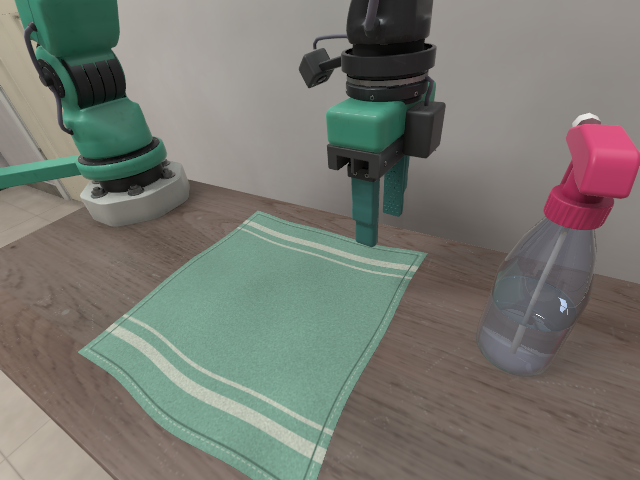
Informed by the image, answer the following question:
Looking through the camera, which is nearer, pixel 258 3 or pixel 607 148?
pixel 607 148

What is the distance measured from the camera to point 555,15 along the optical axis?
0.446m

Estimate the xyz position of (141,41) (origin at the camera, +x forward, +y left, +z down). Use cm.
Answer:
(85.7, 47.7, -53.0)

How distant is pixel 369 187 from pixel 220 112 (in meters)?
0.731

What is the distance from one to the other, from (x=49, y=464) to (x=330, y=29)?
1.098 metres

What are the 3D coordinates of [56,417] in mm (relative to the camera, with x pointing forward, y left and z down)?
(287, 236, 159)

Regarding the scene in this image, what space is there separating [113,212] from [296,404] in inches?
17.35

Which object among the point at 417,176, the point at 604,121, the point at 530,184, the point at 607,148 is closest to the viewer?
the point at 607,148

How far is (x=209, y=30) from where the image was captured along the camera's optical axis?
73.5 cm

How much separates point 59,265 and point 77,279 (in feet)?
0.191

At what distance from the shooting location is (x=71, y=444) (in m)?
0.746

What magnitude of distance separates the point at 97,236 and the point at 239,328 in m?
0.339

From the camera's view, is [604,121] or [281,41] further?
[281,41]

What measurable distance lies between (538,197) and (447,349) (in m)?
0.435

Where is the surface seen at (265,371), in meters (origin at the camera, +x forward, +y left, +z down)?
(0.305, 0.052, 0.125)

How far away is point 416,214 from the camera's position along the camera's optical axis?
73.7cm

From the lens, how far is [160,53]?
2.782 ft

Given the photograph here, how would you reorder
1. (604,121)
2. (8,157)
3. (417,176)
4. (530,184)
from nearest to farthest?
(604,121) < (530,184) < (417,176) < (8,157)

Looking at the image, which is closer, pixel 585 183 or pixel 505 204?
pixel 585 183

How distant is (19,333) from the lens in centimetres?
36.9

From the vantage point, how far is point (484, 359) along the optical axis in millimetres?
297

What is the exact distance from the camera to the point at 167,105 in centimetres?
94.9

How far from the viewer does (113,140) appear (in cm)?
49.1
